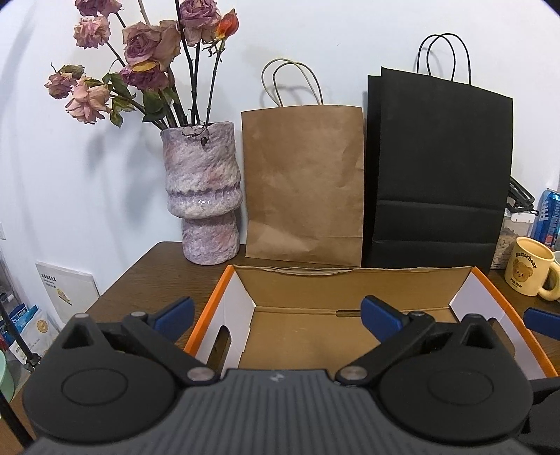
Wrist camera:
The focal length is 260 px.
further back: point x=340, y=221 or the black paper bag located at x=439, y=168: Point x=340, y=221.
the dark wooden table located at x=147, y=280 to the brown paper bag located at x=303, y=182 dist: 31.6cm.
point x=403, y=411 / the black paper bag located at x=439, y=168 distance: 39.0cm.
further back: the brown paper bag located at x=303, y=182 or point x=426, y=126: The brown paper bag located at x=303, y=182.
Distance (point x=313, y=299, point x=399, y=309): 12.4cm.
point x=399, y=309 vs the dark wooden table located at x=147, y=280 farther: The dark wooden table located at x=147, y=280.
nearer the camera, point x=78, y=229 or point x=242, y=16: Point x=242, y=16.
